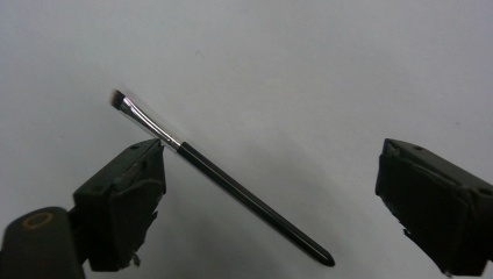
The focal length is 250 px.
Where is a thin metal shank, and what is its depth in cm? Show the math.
Location: (129, 108)
Endpoints: (122, 102), (178, 147)
Size in pixels = sqrt((178 - 122)**2 + (147 - 102)**2) = 72 px
True size ~ 4.1 cm
Depth = focal length * true size / size in pixels = 250 * 4.1 / 72 = 14.2 cm
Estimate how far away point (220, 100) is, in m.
0.145
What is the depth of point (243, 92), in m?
0.146
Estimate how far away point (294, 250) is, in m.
0.140
